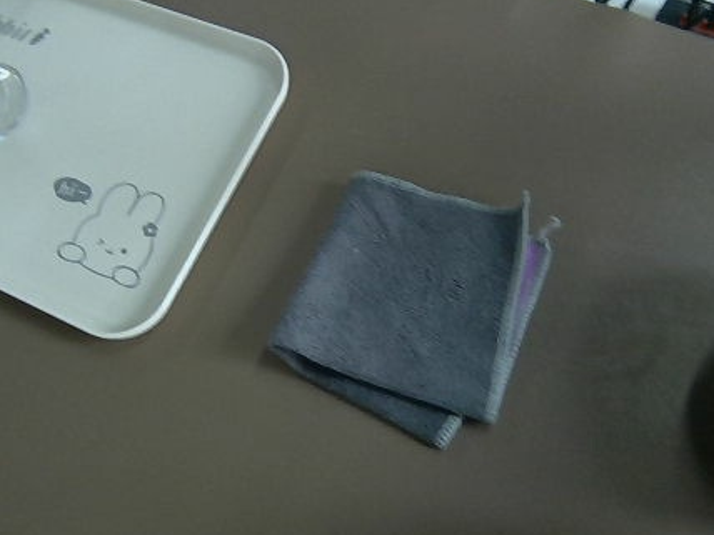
[request] Work out how far the point at x=534, y=249 is from the camera's viewpoint.
A) 711 mm
B) 451 mm
[reply] B) 451 mm
[request] Work out how far the point at x=321, y=517 is from the camera's viewpoint.
A) 401 mm
B) 264 mm
[reply] A) 401 mm
[request] Work out how far the point at x=284, y=115 is from the camera's viewpoint.
A) 505 mm
B) 283 mm
[reply] A) 505 mm
[request] Work out how far the point at x=34, y=330 is from the camera's viewpoint.
A) 457 mm
B) 209 mm
[reply] A) 457 mm
[request] Work out how far the point at x=626, y=330 is from the camera's viewpoint.
A) 232 mm
B) 125 mm
C) 68 mm
D) 430 mm
[reply] D) 430 mm
